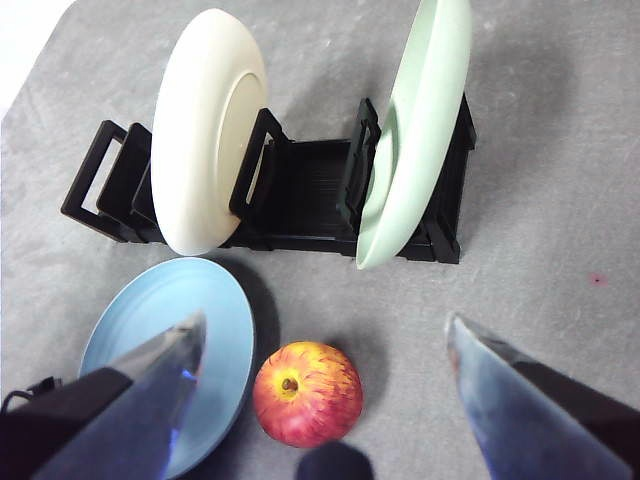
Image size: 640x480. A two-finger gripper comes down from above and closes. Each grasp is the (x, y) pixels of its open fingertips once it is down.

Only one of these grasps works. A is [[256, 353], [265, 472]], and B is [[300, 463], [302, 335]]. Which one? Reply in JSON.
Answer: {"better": "B", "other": "slips"}

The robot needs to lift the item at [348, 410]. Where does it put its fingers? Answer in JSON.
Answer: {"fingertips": [[296, 463], [327, 332]]}

